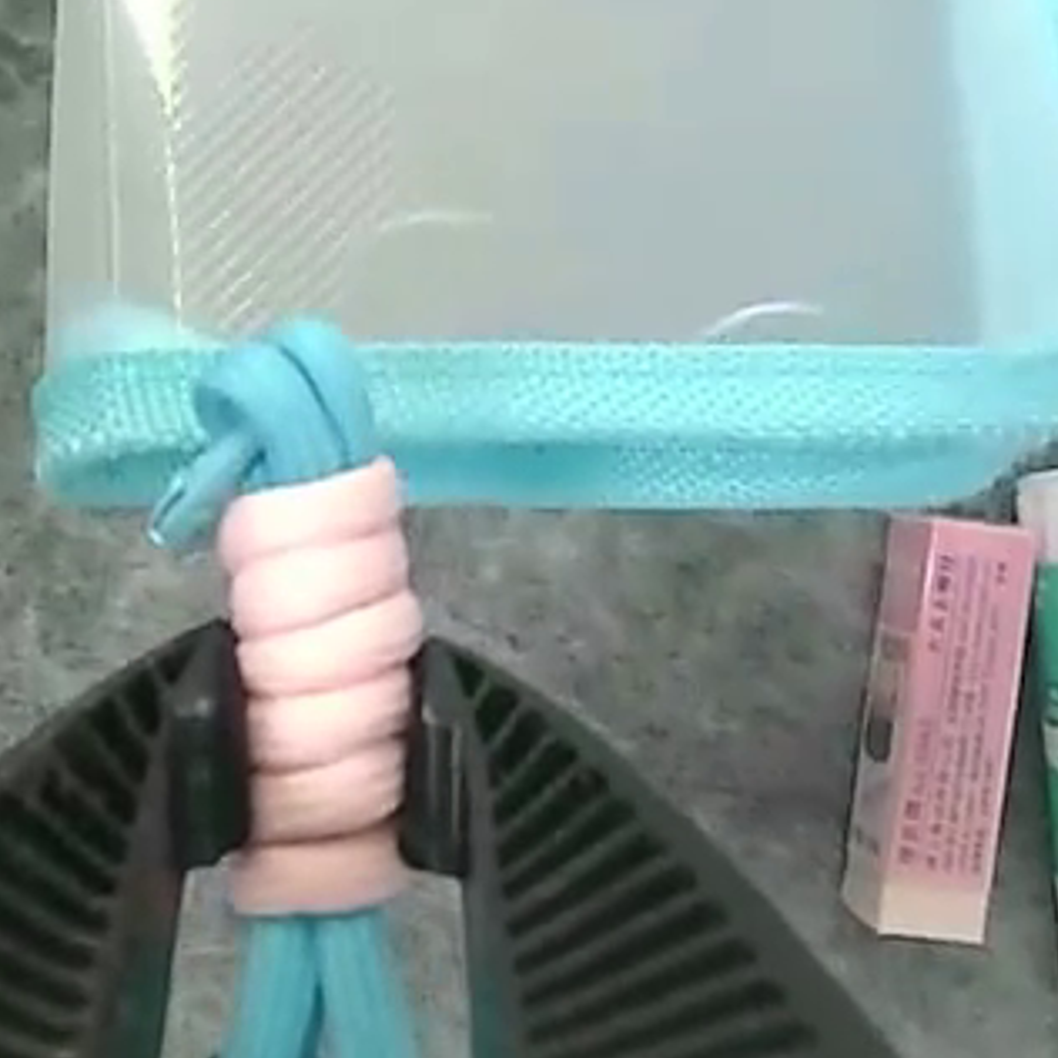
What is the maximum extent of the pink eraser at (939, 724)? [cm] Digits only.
5.8

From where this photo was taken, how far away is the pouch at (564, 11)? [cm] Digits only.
21.7

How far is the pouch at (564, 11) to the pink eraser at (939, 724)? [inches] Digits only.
4.5

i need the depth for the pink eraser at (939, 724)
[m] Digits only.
0.211

